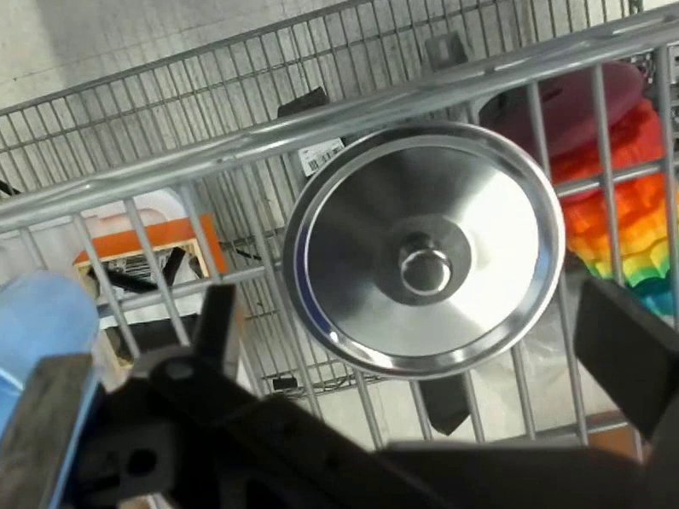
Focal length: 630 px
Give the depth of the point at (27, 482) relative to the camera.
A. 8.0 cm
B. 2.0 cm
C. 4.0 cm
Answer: A. 8.0 cm
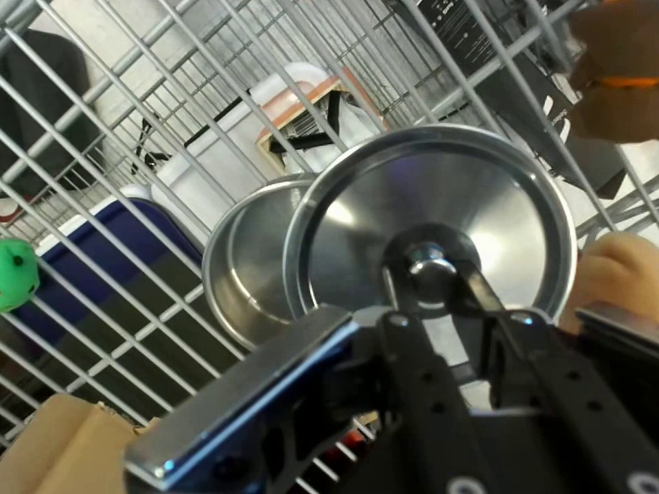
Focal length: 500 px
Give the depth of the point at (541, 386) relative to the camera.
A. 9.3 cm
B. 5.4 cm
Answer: A. 9.3 cm
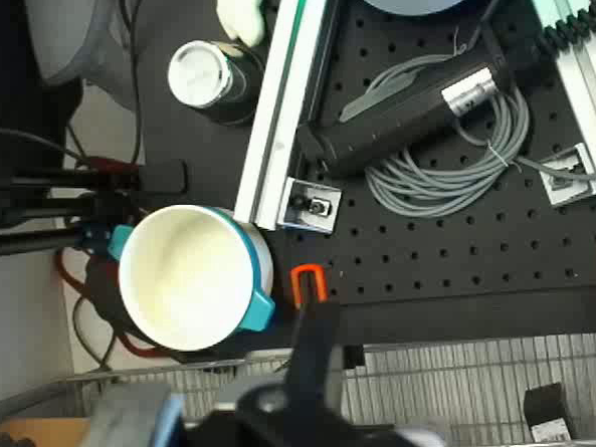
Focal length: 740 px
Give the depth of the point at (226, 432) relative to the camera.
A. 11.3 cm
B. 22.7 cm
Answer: A. 11.3 cm
